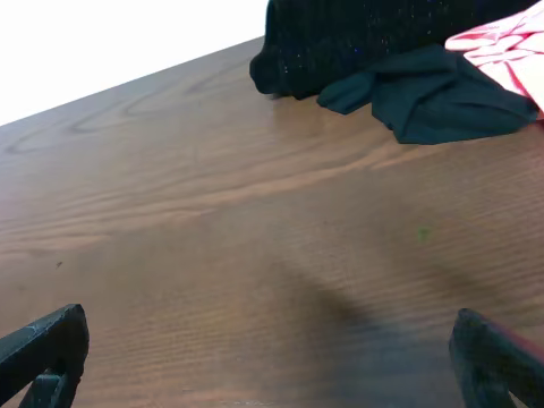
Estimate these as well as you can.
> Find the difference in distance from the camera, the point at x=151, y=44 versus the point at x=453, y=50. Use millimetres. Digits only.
239
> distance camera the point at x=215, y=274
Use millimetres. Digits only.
283
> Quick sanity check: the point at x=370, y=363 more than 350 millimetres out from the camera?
no
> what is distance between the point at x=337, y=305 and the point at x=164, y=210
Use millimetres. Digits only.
194
